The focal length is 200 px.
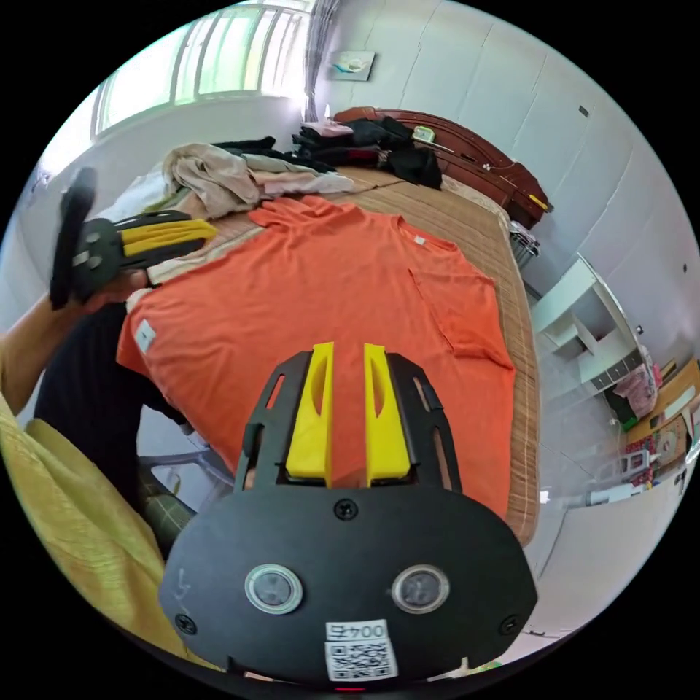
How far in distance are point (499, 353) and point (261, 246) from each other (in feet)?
1.901

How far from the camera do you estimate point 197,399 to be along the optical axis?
0.222m

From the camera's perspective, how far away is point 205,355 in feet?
0.798

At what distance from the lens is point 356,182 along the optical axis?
2.622 feet

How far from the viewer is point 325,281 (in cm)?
39.1

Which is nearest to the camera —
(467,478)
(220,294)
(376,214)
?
(467,478)

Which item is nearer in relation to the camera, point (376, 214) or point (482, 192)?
point (376, 214)

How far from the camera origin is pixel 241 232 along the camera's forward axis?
0.446 meters

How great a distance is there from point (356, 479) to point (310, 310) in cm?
26.8

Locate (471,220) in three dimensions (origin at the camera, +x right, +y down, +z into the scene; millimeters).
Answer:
(702, -772, 896)

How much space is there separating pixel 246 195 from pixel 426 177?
1378 millimetres

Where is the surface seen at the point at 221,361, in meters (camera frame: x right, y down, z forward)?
(-0.174, 0.008, 0.247)

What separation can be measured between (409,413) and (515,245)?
211.8 cm

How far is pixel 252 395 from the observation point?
0.793 feet

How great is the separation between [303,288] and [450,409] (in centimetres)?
33.2

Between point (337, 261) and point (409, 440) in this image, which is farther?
point (337, 261)

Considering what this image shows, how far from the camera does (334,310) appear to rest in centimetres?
35.3

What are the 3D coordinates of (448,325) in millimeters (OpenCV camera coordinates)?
(203, -61, 384)

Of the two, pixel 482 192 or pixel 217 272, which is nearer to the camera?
pixel 217 272

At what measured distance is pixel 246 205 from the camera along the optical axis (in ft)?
1.663

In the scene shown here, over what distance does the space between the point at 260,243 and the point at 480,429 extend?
59.1 cm

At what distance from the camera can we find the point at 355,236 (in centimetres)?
50.0

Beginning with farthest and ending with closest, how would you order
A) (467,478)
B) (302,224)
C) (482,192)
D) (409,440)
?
(482,192)
(302,224)
(467,478)
(409,440)
